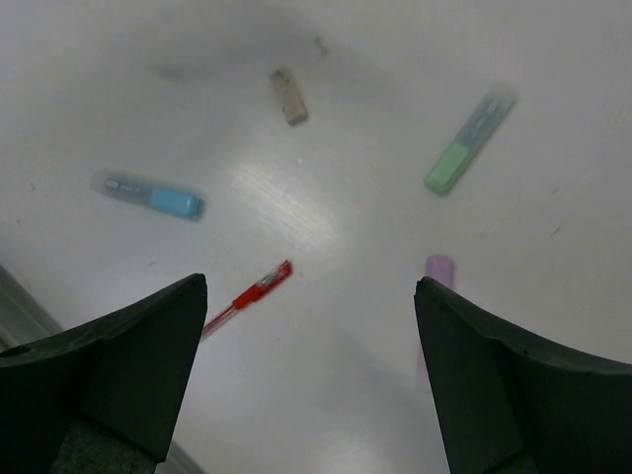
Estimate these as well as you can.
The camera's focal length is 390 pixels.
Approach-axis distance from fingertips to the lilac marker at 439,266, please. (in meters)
Looks like 0.115 m.

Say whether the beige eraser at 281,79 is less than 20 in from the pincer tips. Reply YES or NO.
YES.

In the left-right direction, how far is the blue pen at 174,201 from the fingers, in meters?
From here, 0.139 m left.

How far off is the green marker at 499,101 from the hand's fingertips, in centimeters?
It measures 29.6 cm.

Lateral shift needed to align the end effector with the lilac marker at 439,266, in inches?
My estimate is 4.1 in right.

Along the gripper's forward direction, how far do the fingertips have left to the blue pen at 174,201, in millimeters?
I'd say 179 mm.

